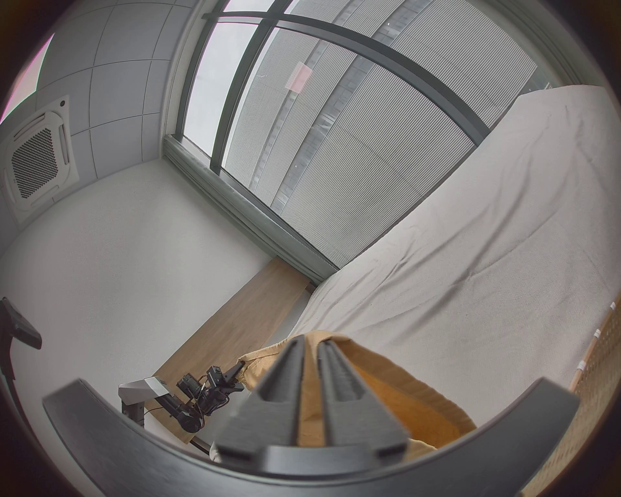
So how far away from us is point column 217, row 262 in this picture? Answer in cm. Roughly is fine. 127 cm
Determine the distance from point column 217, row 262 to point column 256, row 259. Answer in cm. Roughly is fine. 35 cm
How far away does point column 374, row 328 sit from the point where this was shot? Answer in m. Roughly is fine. 0.43 m
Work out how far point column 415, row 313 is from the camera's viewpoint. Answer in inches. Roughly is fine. 13 in
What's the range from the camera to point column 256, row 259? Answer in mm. 1486 mm
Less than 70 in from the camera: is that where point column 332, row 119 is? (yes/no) yes
